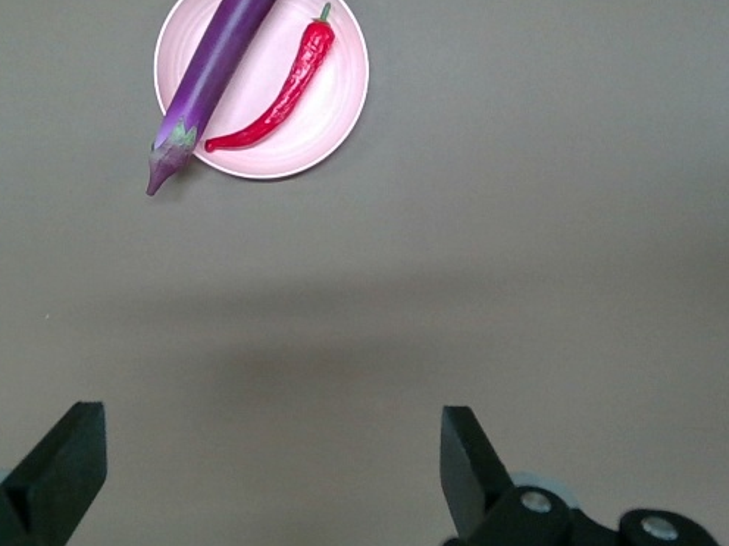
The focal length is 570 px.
gripper advance to level with the pink plate at (337, 107) (m): 0.39
the pink plate at (337, 107) vert. offset from the tool axis, wrist cam (m): up by 0.12
the pink plate at (337, 107) side relative to gripper (left/right): right
